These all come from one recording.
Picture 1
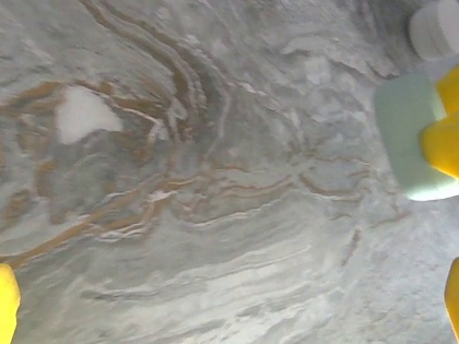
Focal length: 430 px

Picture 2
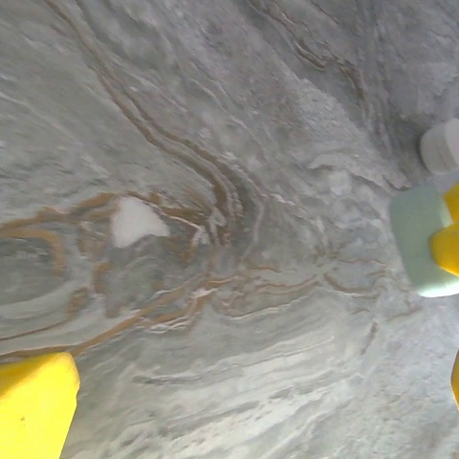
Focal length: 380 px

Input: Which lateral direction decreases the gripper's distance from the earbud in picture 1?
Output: right
